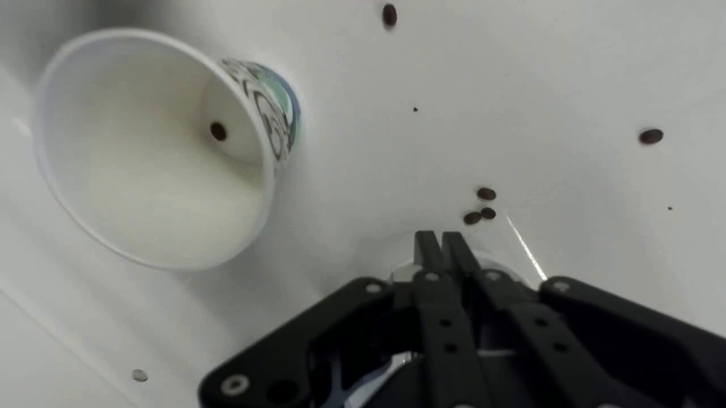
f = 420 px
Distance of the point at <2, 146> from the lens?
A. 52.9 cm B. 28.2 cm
B.

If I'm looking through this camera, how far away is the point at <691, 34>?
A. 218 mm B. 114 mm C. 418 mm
A.

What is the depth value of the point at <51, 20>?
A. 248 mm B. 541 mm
A.

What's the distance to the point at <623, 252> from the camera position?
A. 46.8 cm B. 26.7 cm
B.

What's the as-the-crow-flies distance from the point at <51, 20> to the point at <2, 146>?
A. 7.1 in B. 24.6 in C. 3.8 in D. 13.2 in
C.

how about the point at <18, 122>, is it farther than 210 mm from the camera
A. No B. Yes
B.

